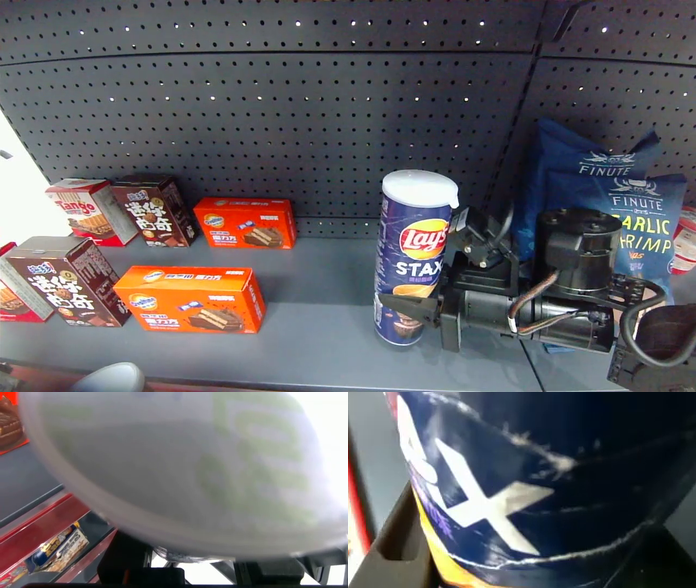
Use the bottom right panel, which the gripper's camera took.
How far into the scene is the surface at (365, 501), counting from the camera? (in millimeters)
264mm
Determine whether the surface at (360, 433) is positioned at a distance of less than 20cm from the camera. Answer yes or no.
No
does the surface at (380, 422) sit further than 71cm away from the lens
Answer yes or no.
No
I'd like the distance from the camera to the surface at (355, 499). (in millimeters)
265mm
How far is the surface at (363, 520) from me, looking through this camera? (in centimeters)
25.7cm
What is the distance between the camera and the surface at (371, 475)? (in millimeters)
277mm
